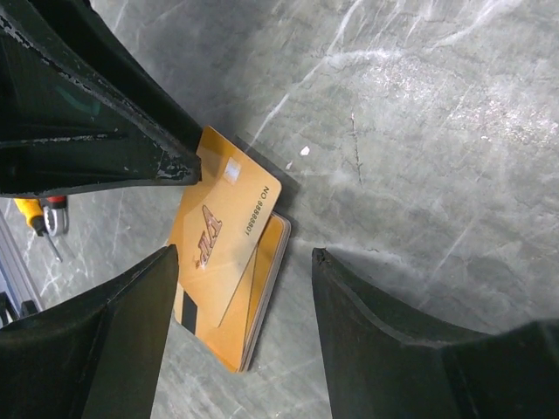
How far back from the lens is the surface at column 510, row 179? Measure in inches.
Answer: Somewhere near 4.3 inches.
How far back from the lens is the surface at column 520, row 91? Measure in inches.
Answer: Somewhere near 4.2 inches.
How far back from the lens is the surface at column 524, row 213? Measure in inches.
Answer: Somewhere near 4.3 inches.
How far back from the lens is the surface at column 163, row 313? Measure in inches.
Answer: Somewhere near 4.9 inches.
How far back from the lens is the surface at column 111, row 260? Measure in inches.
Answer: Somewhere near 11.0 inches.
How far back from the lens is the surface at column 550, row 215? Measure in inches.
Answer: Somewhere near 4.1 inches.
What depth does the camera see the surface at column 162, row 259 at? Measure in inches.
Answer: About 4.9 inches from the camera.
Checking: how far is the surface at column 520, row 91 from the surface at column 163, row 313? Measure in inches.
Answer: Around 4.9 inches, point to point.
